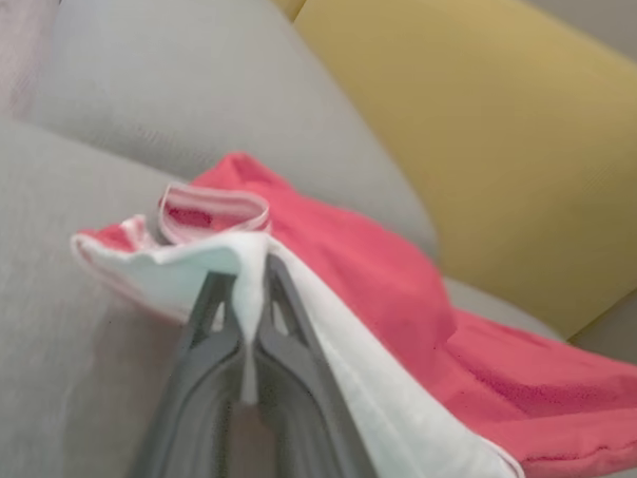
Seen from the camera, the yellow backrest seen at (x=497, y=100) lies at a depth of 86 centimeters.
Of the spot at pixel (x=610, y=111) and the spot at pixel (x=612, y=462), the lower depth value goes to the spot at pixel (x=612, y=462).
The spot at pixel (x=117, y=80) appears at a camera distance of 54 centimeters.
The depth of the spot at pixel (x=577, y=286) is 84 centimeters.
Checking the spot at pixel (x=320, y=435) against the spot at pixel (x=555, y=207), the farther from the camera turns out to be the spot at pixel (x=555, y=207).
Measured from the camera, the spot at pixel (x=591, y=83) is 77 centimeters away.
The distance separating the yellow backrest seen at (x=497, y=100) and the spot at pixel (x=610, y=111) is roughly 17 centimeters.
